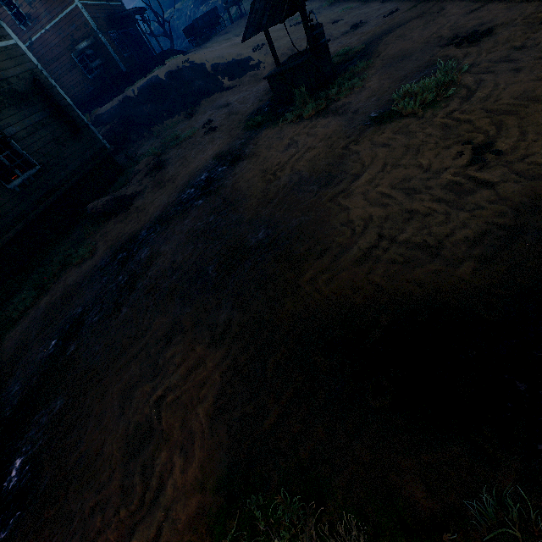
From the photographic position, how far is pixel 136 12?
65.9 ft

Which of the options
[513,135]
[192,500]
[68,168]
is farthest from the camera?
[68,168]

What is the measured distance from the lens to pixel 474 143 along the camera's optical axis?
10.4ft

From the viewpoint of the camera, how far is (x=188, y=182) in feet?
23.7

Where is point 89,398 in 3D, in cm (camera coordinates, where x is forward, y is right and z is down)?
(327, -219, 154)

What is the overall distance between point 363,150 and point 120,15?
26.3 metres

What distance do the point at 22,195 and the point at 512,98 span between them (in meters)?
12.2

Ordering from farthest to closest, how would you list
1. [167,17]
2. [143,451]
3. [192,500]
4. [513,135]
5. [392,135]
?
[167,17]
[392,135]
[513,135]
[143,451]
[192,500]

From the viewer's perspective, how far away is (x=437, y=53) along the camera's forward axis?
5.36 meters

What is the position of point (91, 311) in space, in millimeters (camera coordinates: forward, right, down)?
(4770, -3167, 708)

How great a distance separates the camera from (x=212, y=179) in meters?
6.52

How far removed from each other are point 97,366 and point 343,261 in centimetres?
344

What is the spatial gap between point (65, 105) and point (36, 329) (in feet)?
32.3

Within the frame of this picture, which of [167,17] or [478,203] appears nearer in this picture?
[478,203]

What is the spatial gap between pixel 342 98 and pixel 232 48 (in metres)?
13.4

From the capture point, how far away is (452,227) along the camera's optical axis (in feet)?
8.29

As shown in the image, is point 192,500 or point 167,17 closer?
point 192,500

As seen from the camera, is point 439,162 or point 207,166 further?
point 207,166

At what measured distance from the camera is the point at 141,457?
7.95 ft

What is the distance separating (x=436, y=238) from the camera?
2510 millimetres

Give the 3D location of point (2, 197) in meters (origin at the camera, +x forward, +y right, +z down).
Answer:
(8.16, -8.10, -2.21)

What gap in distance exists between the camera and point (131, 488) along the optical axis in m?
2.27

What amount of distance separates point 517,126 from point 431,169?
40.0 inches
